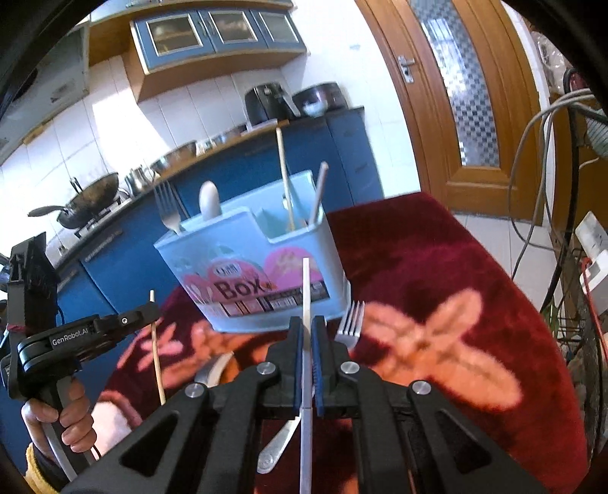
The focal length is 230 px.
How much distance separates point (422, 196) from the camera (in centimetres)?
40.9

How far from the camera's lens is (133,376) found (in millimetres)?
245

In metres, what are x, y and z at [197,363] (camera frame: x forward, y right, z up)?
(0.246, -0.133, -0.122)

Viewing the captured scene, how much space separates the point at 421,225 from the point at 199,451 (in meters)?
0.372

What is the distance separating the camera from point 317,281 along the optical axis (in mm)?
222

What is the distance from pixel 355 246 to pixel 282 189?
0.159m

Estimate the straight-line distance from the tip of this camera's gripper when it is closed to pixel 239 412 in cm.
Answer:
7.7

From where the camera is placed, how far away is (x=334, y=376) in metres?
0.075

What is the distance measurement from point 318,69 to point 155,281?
64.69 inches

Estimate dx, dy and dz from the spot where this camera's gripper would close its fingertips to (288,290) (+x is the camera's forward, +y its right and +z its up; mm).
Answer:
(100, -18, 10)

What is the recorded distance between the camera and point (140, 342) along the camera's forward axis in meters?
0.318

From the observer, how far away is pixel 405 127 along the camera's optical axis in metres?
1.177

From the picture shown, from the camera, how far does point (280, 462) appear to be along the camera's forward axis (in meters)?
0.123

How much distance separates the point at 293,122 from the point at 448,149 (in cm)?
93.3

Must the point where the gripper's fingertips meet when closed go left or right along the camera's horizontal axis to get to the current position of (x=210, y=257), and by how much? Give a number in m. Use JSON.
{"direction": "left", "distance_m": 0.094}

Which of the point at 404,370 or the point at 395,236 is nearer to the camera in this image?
the point at 404,370

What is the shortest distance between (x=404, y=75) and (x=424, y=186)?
74.8 cm

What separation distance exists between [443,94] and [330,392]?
4.900 ft

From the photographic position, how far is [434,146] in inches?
44.45

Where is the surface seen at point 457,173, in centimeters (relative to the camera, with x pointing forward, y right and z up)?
(113.5, 94.0, 56.0)

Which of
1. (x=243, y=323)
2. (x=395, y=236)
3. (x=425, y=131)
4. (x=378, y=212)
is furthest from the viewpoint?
(x=425, y=131)

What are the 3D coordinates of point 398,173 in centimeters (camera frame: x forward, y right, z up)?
(142.3, 64.3, 62.0)

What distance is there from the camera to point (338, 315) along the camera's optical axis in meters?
0.244

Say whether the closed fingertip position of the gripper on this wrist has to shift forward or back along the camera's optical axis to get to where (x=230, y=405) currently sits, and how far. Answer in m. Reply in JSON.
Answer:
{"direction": "back", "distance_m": 0.071}

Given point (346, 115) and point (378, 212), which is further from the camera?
point (346, 115)

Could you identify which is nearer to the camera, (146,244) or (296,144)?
(146,244)

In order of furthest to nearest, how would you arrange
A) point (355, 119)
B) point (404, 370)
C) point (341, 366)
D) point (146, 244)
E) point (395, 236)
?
point (355, 119) > point (146, 244) > point (395, 236) > point (404, 370) > point (341, 366)
